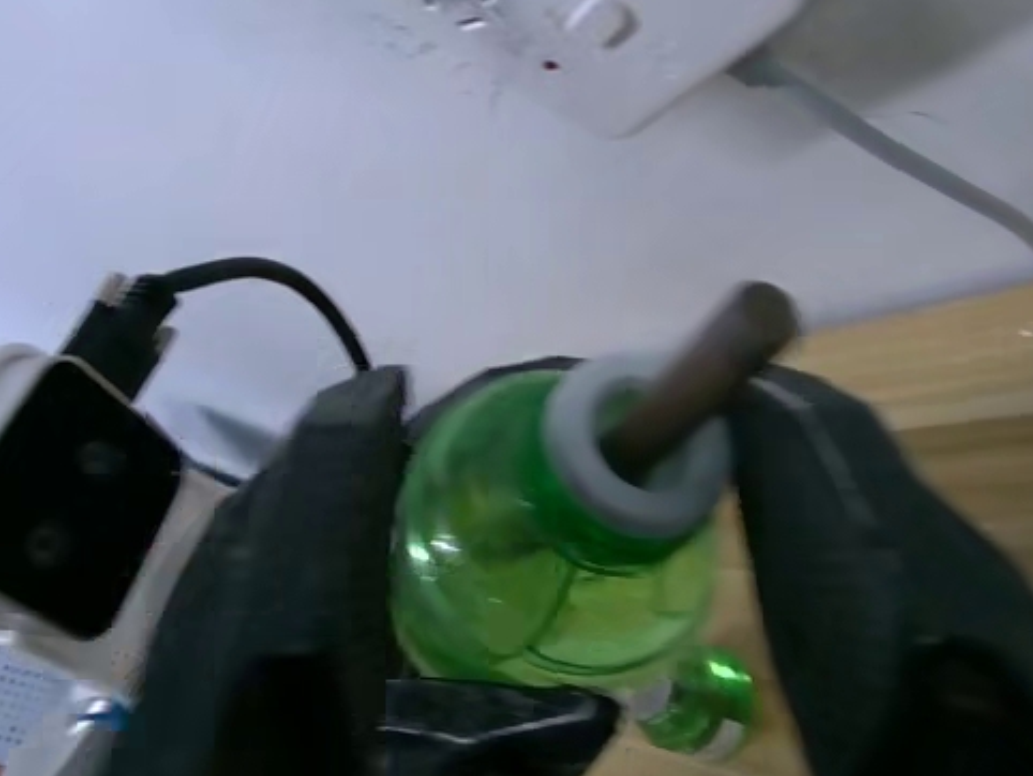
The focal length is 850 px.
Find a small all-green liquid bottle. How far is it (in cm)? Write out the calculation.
Pixel: (543, 571)
Edge pixels: (546, 683), (573, 372)
Span in pixels = sqrt((573 - 546)^2 + (683 - 372)^2) = 312 px
Real span ≈ 3.9 cm
Distance = focal length * real span / span in pixels = 850 * 3.9 / 312 = 10.6 cm
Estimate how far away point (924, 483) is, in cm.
7.2
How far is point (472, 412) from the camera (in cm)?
10.8
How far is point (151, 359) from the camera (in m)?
0.195
